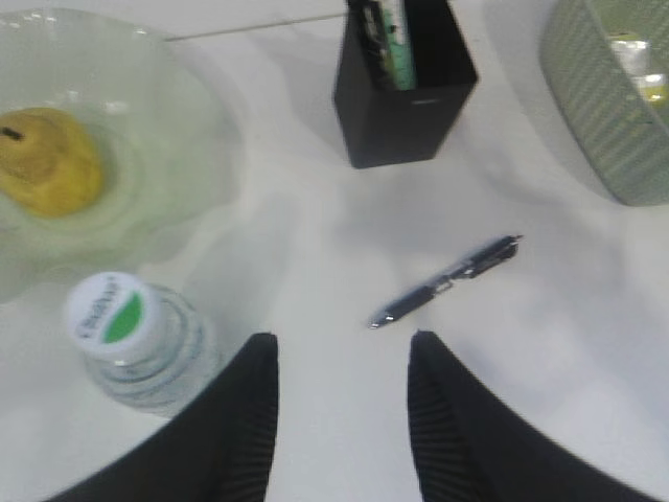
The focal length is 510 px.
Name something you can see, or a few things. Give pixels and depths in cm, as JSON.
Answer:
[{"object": "yellow pear", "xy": [47, 162], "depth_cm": 32.0}]

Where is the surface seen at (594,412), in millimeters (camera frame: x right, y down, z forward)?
(187, 129, 375)

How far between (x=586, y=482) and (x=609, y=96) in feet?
1.377

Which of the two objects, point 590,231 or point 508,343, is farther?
point 590,231

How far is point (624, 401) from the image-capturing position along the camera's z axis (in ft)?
1.252

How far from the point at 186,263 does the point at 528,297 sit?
0.858ft

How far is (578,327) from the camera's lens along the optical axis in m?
0.398

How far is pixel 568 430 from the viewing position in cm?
36.8

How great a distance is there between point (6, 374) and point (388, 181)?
303 mm

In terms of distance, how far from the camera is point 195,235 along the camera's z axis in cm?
38.6

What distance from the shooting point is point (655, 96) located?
1.598ft

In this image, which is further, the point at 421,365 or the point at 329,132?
the point at 329,132

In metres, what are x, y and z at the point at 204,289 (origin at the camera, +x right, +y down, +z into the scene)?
(-0.095, 0.040, 0.372)

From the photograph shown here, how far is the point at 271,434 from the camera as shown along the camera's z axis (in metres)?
0.109

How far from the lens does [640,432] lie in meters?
0.374

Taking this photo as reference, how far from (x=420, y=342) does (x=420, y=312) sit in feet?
0.916

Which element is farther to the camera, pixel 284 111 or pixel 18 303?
pixel 284 111

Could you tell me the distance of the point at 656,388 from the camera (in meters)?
0.388
